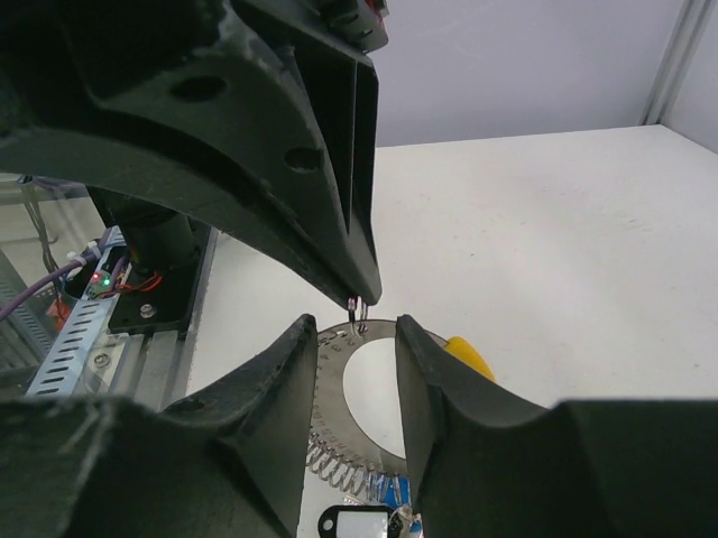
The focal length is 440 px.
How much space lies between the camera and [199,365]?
0.36 meters

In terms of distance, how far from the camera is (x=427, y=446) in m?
0.08

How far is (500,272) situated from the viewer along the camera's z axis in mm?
433

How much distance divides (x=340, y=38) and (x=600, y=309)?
36.7 cm

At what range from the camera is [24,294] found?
0.41 metres

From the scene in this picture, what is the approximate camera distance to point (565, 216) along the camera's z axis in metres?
0.51

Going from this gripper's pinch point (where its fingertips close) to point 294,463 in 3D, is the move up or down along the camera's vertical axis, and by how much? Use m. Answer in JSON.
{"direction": "down", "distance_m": 0.024}

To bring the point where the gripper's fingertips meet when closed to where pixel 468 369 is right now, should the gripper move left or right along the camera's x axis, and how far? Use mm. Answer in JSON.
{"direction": "right", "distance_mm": 26}

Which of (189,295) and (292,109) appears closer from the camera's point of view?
(292,109)

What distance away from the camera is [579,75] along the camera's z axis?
0.70 m

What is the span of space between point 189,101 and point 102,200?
1.238 feet

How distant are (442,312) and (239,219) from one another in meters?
0.31

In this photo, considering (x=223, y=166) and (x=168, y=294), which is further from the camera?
(x=168, y=294)

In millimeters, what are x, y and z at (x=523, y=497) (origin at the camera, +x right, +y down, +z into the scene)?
(16, 23, 43)

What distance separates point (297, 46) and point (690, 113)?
0.82 meters

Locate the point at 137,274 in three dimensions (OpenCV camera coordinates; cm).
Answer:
(-22.4, 0.2, 43.6)

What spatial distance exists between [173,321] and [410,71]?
507mm

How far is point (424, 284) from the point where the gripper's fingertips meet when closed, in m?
0.28

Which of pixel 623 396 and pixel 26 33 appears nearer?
pixel 26 33

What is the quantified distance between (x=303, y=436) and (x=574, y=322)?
13.26 inches

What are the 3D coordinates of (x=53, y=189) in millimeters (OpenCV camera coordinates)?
(-463, -123, 650)

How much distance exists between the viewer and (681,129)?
0.70 metres

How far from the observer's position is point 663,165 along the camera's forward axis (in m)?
0.60

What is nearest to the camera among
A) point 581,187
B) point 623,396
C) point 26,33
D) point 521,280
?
point 26,33

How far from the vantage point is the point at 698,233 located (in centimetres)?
47.2

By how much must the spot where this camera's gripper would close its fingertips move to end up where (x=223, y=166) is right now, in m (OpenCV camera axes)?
(-0.028, -0.040, -0.055)

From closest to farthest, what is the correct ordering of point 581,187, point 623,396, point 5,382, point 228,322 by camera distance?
point 623,396 < point 228,322 < point 581,187 < point 5,382
